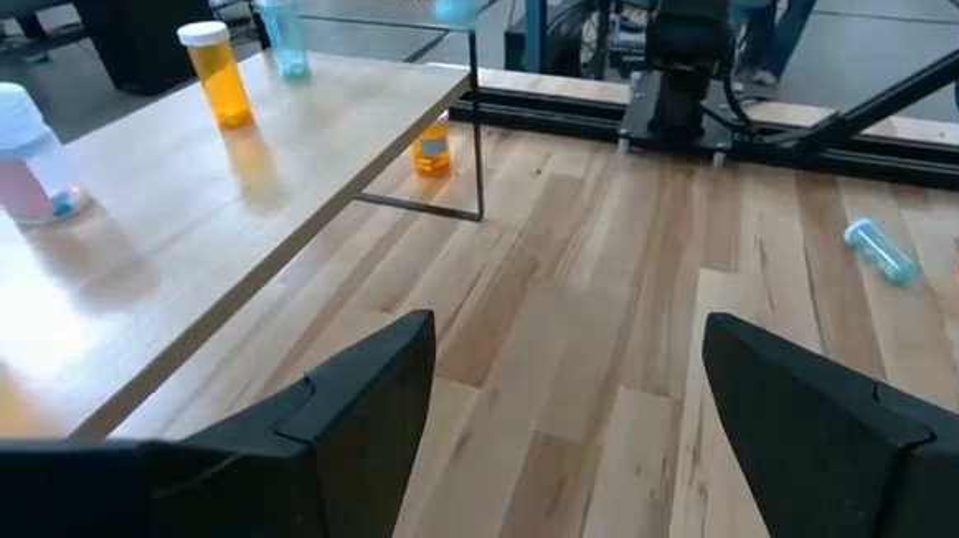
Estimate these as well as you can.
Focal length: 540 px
How far am I from the slim orange bottle at x=203, y=35, measured at the fingertips?
(1) 60cm
(2) 18cm
(3) 32cm
-> 3
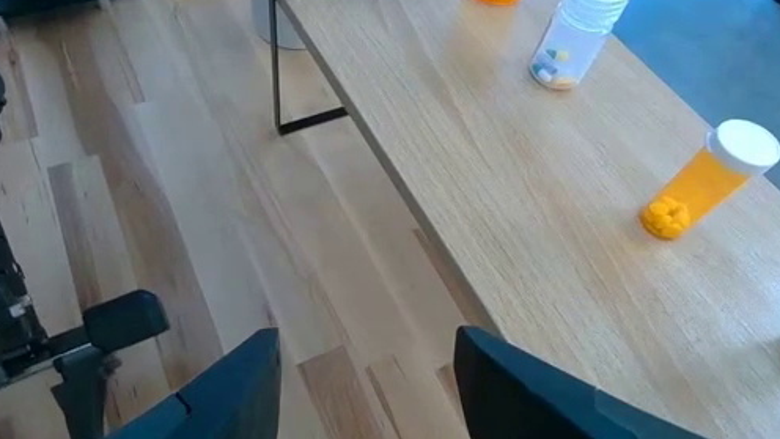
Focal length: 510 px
How far am I from the white-capped orange pill bottle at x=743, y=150, measured at the fingertips?
(1) 20cm
(2) 84cm
(3) 41cm
(4) 170cm
-> 1
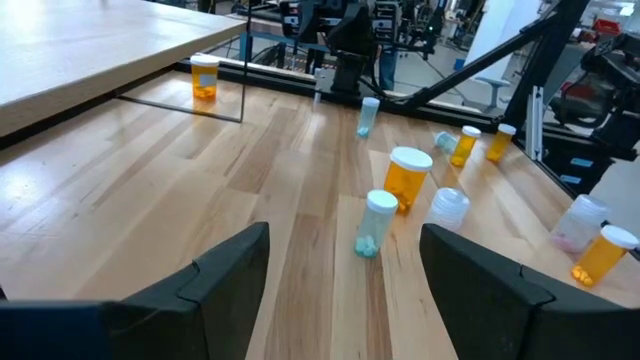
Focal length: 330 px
How far am I from the orange pill bottle at x=412, y=163, measured at the fingertips?
(1) 25cm
(2) 47cm
-> 1
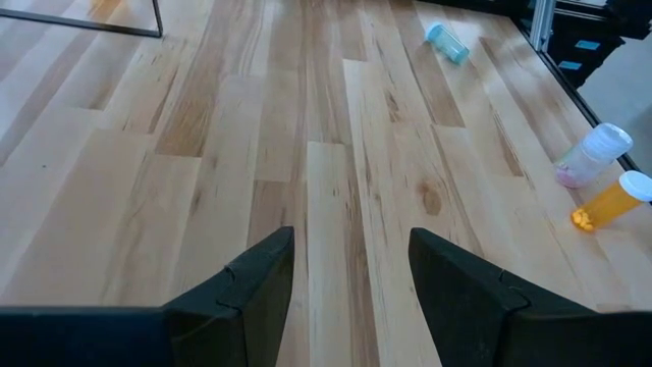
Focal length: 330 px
How far am I from the white bottle at x=607, y=143, measured at the fingertips?
(1) 31cm
(2) 125cm
(3) 15cm
(4) 62cm
-> 1
